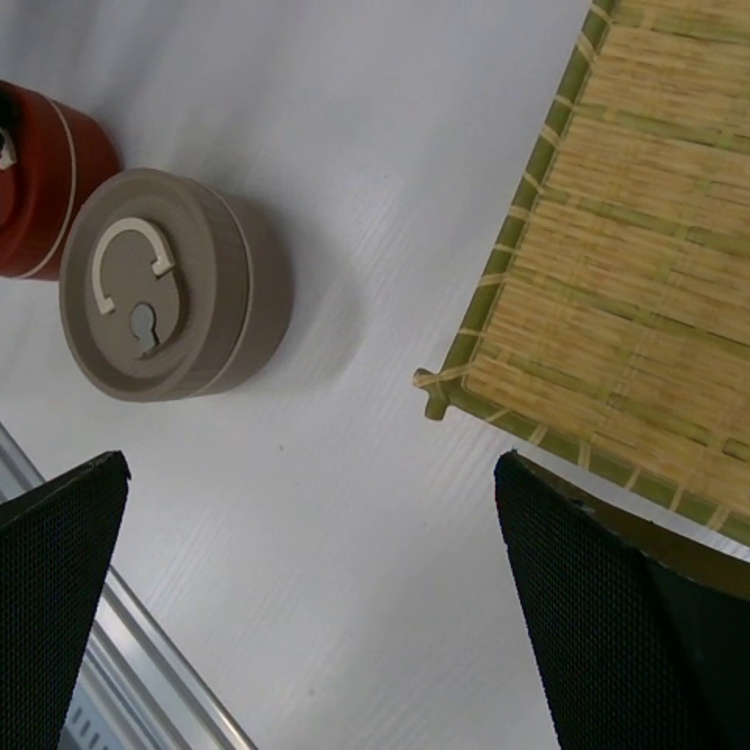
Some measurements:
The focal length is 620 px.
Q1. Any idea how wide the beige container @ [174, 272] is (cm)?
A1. Roughly 12.6 cm

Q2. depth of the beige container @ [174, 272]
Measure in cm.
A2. Roughly 29.0 cm

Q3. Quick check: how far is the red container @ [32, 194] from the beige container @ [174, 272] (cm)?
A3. Roughly 11.9 cm

